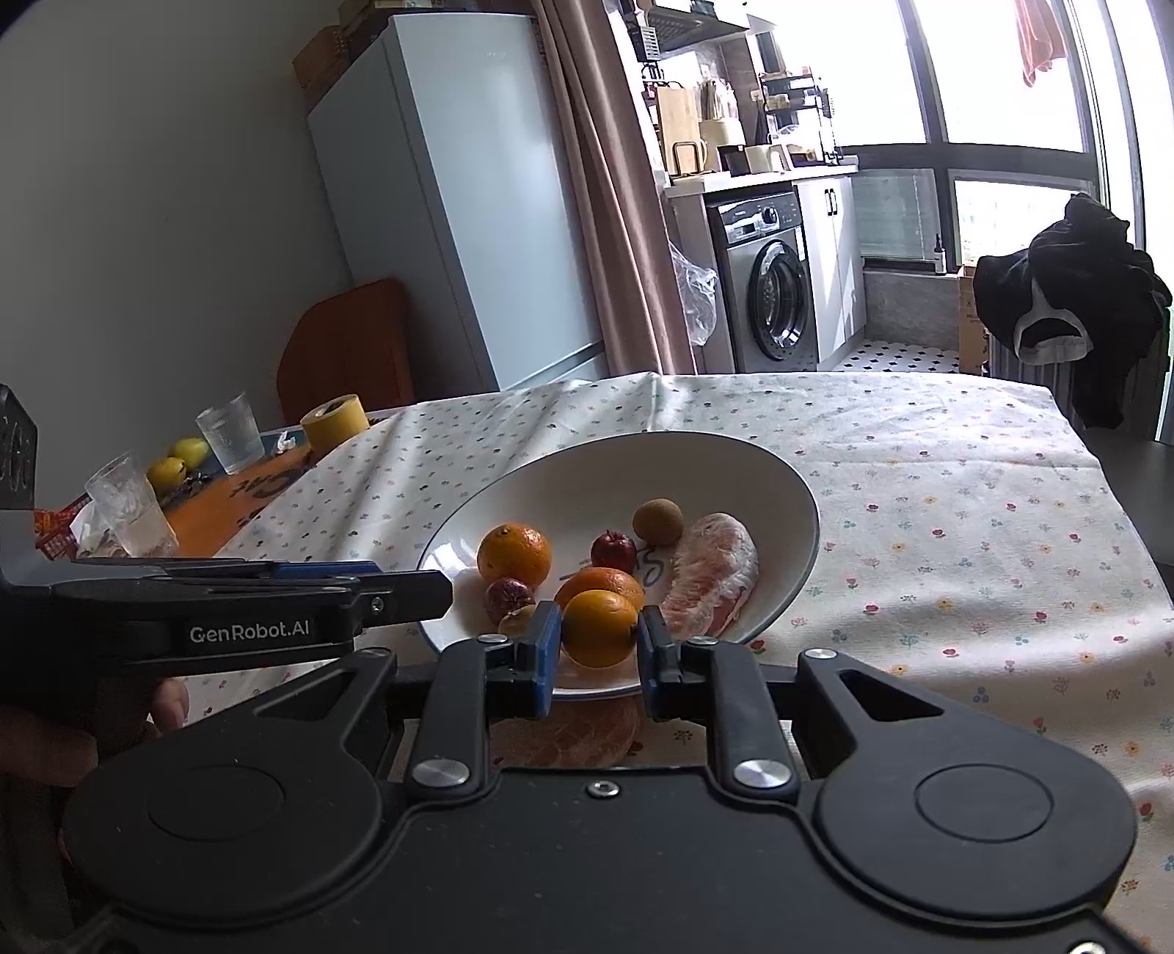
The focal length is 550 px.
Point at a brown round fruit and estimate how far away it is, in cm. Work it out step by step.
Position in the image: (658, 521)
Edges: (632, 522), (684, 522)
Span in the image = 684 - 632 = 52 px
True span ~ 2.9 cm
Distance = focal length * true span / span in the image = 550 * 2.9 / 52 = 30.7 cm
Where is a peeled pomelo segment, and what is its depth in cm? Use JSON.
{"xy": [715, 561], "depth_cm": 25.2}
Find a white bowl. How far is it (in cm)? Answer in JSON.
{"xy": [580, 492], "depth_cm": 35.0}
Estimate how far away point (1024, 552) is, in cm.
22.7
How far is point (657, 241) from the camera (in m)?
1.27
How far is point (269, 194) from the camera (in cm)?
109.4
